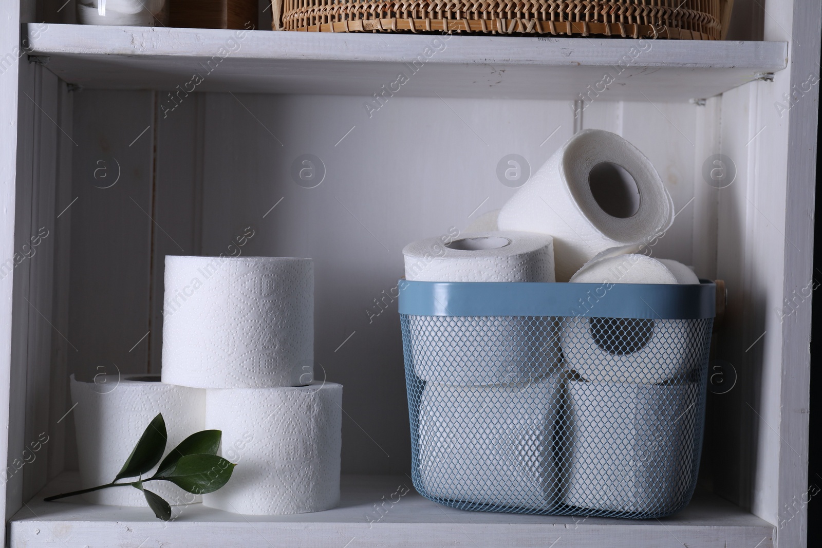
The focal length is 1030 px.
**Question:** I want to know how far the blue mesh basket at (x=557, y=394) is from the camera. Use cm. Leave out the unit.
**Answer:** 74.3

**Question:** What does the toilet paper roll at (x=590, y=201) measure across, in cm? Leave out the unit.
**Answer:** 9.0

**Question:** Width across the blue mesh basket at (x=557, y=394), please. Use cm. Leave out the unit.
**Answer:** 21.2

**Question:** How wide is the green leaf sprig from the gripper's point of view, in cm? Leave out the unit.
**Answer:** 7.6

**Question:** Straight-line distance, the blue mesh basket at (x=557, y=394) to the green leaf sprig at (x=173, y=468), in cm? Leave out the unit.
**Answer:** 28.1

